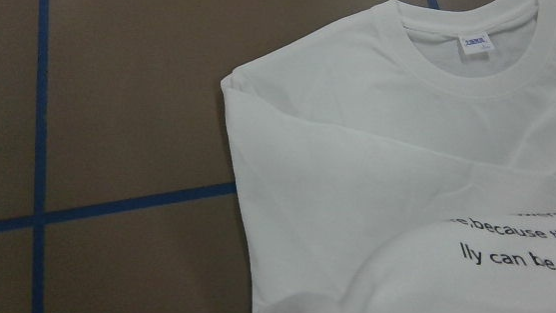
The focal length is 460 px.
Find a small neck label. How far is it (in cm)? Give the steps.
Location: (476, 43)
Opposite edges: (462, 46), (490, 40)
Span in pixels = sqrt((490 - 462)**2 + (46 - 40)**2) = 29 px
Real span ~ 3.0 cm
Depth = focal length * real span / span in pixels = 460 * 3.0 / 29 = 47.6 cm
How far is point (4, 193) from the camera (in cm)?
41.2
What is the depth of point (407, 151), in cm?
42.9
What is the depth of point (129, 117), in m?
0.44
